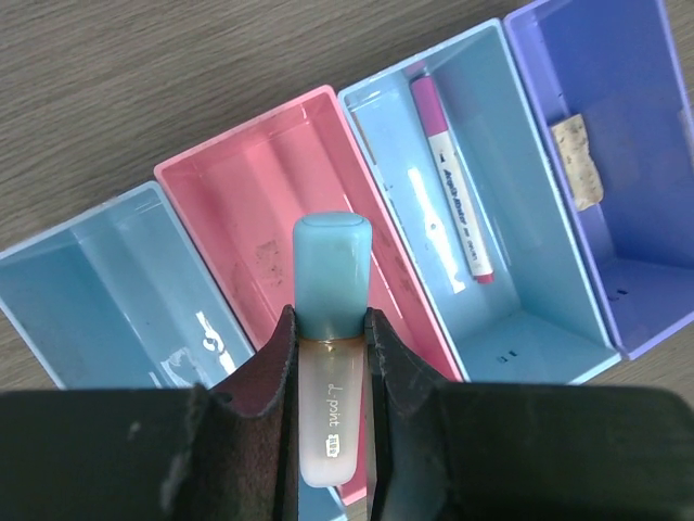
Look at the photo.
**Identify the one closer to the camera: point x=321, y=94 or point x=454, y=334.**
point x=321, y=94

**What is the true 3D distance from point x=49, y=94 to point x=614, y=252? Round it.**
34 cm

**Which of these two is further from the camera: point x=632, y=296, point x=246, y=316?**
point x=632, y=296

